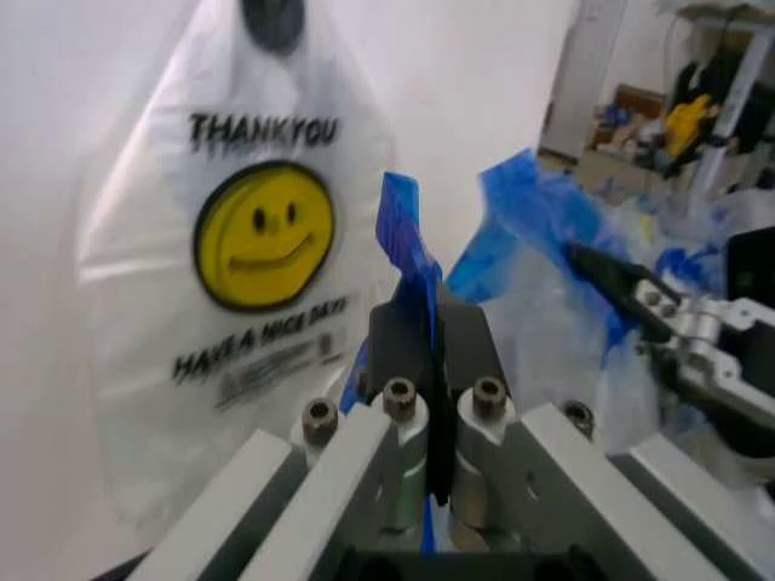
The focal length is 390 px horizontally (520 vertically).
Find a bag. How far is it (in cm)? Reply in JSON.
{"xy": [230, 263], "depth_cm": 36.4}
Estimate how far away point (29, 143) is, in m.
0.30
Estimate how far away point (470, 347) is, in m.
0.10
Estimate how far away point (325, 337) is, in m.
0.49
